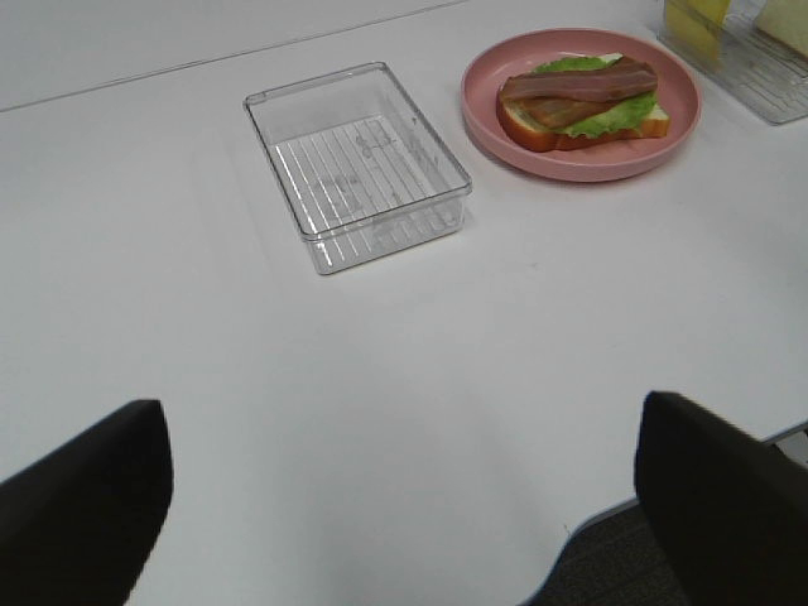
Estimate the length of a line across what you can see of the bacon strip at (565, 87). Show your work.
Physical size ≈ 13.1 cm
Edges: (503, 97), (654, 74)
Size in the image = sqrt((654 - 503)^2 + (97 - 74)^2) = 153 px
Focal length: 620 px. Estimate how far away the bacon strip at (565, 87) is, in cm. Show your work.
Depth = focal length * physical size / size in the image = 620 * 13.1 / 153 = 53.1 cm
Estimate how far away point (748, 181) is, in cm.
51.8
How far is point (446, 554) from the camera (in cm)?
33.6
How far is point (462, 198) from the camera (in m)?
0.464
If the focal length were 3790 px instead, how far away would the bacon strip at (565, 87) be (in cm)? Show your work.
Depth = focal length * physical size / size in the image = 3790 * 13.1 / 153 = 324.5 cm
